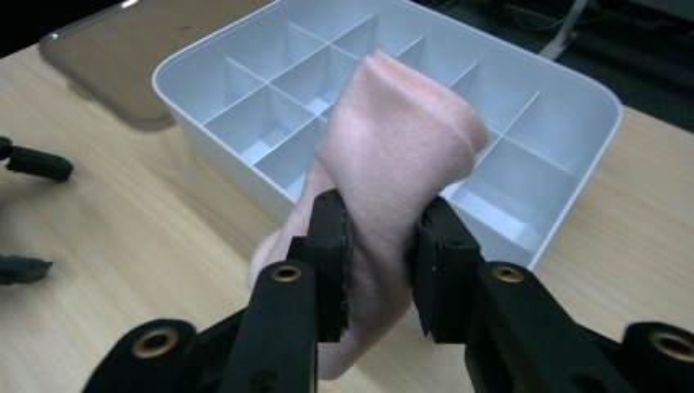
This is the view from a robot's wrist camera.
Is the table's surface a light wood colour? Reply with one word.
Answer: Yes
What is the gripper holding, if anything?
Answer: The gripper is holding a pink sock between its black jaws.
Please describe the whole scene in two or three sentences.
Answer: A black robot gripper holds a soft pink sock in front of an open white box split into compartments. The box sits on a light wooden table, with a translucent brownish lid lying beside it. Part of another black gripper shows at the left edge.
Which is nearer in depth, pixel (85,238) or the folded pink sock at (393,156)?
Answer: The folded pink sock at (393,156)
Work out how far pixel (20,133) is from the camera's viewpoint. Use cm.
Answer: About 34.8 cm
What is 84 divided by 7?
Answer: 84 divided by 7 is 12.
